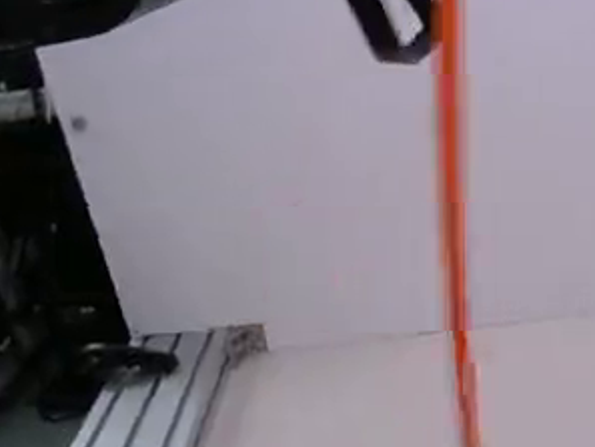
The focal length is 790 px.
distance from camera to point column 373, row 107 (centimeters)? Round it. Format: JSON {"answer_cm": 81}
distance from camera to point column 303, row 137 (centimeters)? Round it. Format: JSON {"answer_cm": 83}
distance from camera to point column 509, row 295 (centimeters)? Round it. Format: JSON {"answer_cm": 88}
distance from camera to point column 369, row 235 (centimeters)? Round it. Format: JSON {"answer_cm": 87}
